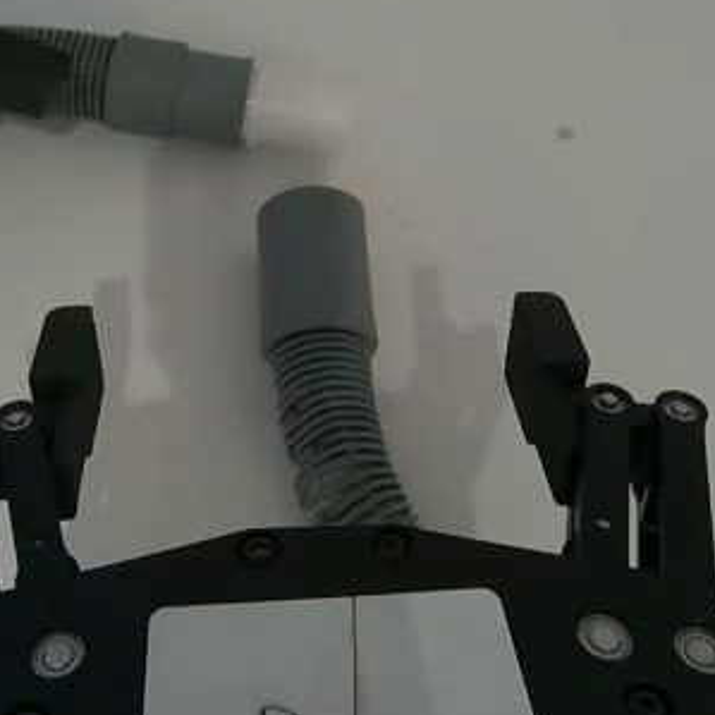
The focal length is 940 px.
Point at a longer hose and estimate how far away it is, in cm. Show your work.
Pixel: (331, 426)
Edge pixels: (271, 369), (375, 352)
Apparent size = sqrt((375 - 271)^2 + (369 - 352)^2) = 105 px
True size ≈ 2.2 cm
Distance = focal length * true size / apparent size = 940 * 2.2 / 105 = 19.7 cm
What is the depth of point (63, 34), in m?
0.224
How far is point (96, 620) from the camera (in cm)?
10.6
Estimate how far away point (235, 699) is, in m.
0.095
